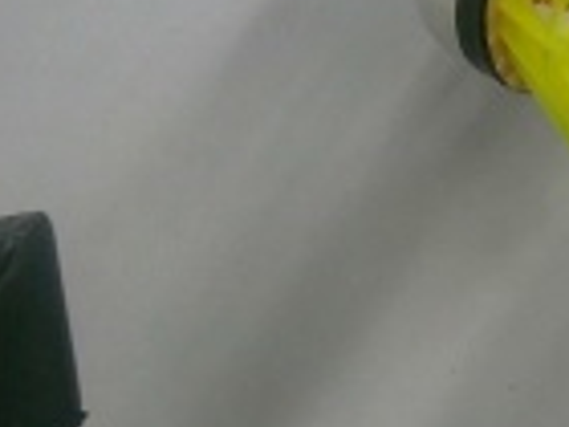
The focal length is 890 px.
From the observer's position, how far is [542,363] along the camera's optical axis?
0.17 metres

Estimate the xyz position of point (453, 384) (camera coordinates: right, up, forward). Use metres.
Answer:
(0.033, -0.034, 0.171)

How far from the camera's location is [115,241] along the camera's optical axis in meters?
0.16

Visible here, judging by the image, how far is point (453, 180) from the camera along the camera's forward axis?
0.17 metres

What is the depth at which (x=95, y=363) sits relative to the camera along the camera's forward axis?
16.4 centimetres

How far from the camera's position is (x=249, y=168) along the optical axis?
0.16 meters

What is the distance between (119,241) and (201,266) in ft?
0.05

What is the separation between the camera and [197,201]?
0.538 ft

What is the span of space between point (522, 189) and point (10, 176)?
0.09m

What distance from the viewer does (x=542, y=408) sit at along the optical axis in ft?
0.57

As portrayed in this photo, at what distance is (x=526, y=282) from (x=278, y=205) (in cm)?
5.1

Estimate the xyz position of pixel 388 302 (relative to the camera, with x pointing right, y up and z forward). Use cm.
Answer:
(2.0, -1.7, 16.8)

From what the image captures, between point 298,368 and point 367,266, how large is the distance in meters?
0.02

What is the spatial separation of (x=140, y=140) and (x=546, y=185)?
0.08 metres

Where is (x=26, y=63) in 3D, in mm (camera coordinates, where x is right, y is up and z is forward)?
(-42, 25, 160)

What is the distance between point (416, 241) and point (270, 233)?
28 millimetres

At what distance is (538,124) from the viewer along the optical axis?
0.552 ft

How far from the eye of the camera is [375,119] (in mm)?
166
